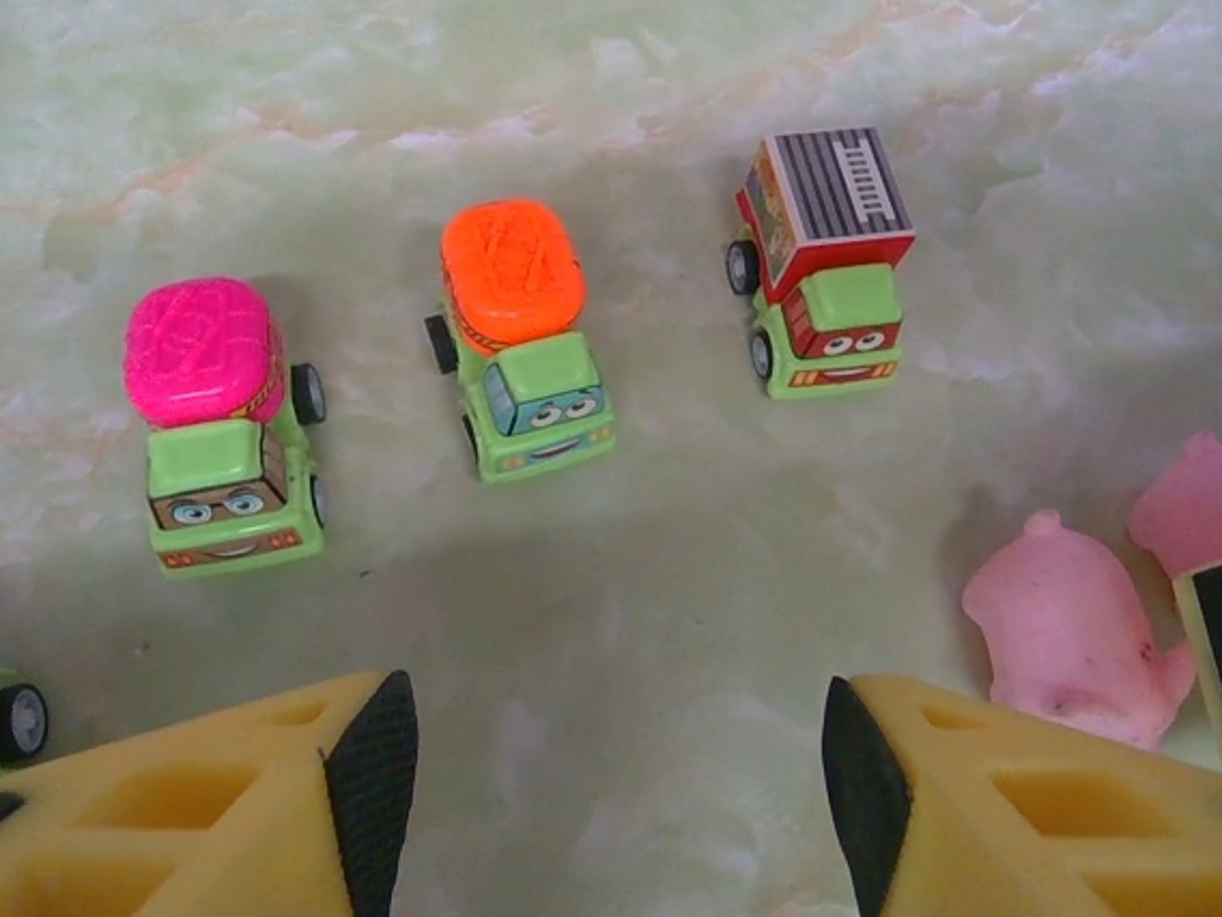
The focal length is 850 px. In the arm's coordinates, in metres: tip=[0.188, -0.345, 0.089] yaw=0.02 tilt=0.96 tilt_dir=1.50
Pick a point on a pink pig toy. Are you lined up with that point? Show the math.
Pink pig toy: pixel (1055, 605)
Where the gripper would land if it went straight down: (574, 721)
Gap right in the image ≈ 0.086 m
Gap up in the image ≈ 0.019 m
Image right, in the arm's axes = (cos(yaw), sin(yaw)) = (cos(0.02), sin(0.02)) = (1.000, 0.020)
Image up, in the arm's axes = (-sin(yaw), cos(yaw)) = (-0.020, 1.000)
Move = gap right * image right + gap up * image up = 0.086 * (1.000, 0.020) + 0.019 * (-0.020, 1.000) = (0.086, 0.021) m
New position = tip + move = (0.188, -0.345) + (0.086, 0.021) = (0.274, -0.324) m
Length of the move = sqrt(0.086^2 + 0.021^2) = 0.089 m
Lined up (within 0.02 m)? 0.089 >= 0.02, so no
